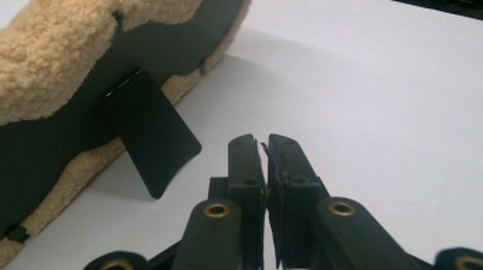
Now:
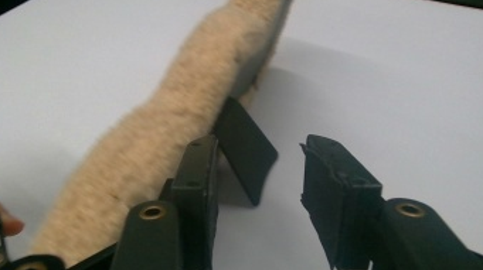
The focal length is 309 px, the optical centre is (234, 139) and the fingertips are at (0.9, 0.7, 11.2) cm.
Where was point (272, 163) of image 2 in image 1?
[192, 156]
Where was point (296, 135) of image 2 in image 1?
[229, 127]
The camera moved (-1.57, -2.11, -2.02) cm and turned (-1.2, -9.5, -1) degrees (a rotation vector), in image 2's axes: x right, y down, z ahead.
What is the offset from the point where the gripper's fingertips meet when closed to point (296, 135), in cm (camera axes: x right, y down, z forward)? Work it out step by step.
Match in image 1: (229, 127)
Lens distortion: small
With the camera's turn undone = (229, 127) rotated by (1.2, 9.5, 1) degrees = (281, 121)
Shift in x = 281 - 296 = -15 px
Pixels from centre = 281 - 234 = 47 px
Depth = (focal length * move right - pixels from centre * move ahead) / shift = (309 * (-1.57) - 47 * (-2.02)) / (-15) = (-485.13 - (-94.94)) / (-15) = -390.19 / (-15) = 26.0 cm
Right of the camera = (x - centre x) * depth / focal length = (296 - 234) * 26.0 / 309 = 5.2 cm
Down from the camera = (y - centre y) * depth / focal length = (135 - 139) * 26.0 / 309 = -0.3 cm
From the fingertips = (right, down, depth) - fingertips = (5.2, -0.3, 26.0) - (0.9, 0.7, 11.2) = (4.3, -1.0, 14.8) cm
Between the fingers? no
